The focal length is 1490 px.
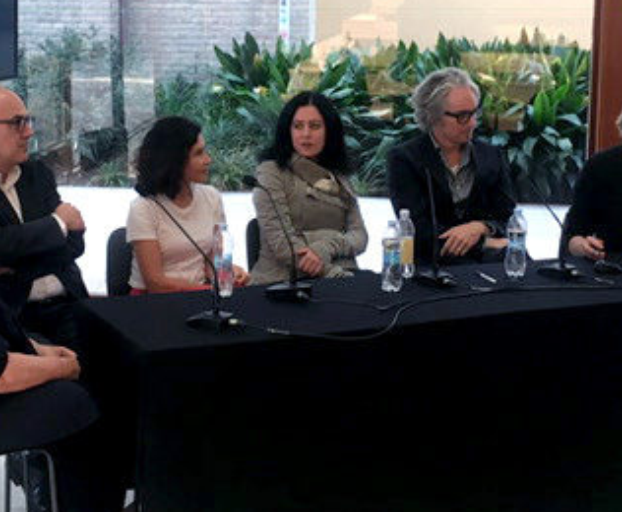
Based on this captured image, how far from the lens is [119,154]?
717cm

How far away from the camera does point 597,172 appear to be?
5640mm

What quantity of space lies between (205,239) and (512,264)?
1.10 metres

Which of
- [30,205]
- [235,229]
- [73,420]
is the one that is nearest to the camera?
[73,420]

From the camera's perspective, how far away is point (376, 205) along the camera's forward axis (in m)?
7.08

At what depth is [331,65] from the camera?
22.9ft

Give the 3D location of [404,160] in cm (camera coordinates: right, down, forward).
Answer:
(36, -37, 580)

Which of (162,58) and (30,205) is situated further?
(162,58)

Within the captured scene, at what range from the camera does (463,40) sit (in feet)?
22.7

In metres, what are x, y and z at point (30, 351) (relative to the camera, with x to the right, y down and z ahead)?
(-0.79, 0.27, 4.23)

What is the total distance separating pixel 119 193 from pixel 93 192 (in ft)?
0.40

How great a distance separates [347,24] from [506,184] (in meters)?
1.37

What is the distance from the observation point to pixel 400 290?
4.79 meters

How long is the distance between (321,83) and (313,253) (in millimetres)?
1595

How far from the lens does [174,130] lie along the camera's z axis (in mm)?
5174

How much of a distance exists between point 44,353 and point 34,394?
31 centimetres

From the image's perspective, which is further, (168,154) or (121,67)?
(121,67)

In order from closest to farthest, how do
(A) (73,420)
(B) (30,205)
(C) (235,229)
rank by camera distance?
(A) (73,420) < (B) (30,205) < (C) (235,229)

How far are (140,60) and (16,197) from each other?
2124mm

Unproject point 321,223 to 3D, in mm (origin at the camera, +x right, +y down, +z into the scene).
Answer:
(42, -125, 5745)

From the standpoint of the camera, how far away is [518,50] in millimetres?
6926

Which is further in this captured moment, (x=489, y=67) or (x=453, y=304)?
(x=489, y=67)

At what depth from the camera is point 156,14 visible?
701 cm
